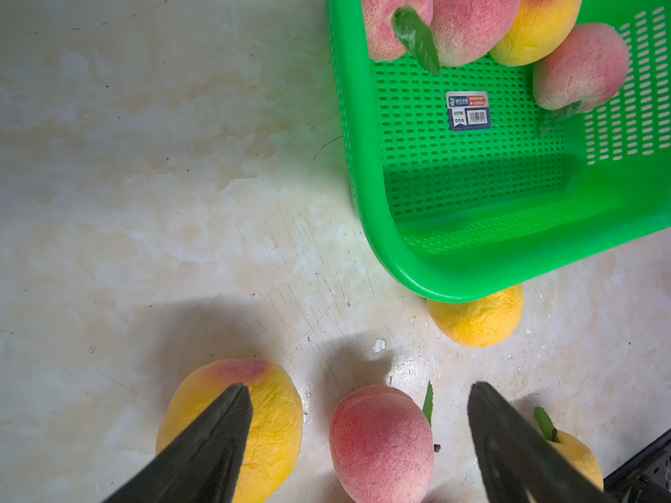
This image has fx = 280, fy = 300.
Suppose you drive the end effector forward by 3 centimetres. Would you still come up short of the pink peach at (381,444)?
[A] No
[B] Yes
B
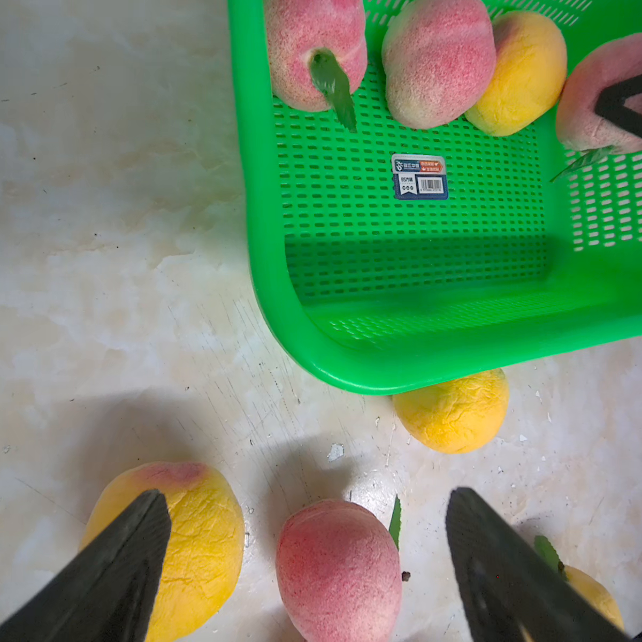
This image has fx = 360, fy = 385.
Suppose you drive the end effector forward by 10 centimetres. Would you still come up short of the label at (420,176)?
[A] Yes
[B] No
A
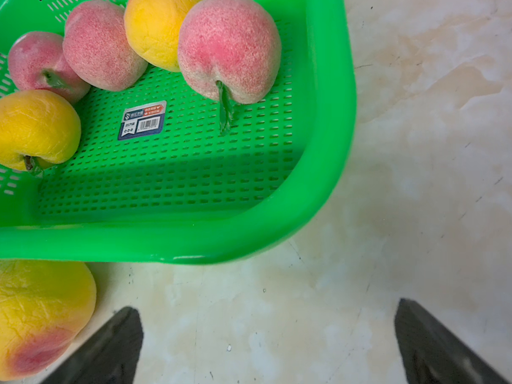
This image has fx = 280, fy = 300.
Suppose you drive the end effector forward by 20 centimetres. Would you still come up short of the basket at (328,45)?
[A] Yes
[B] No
B
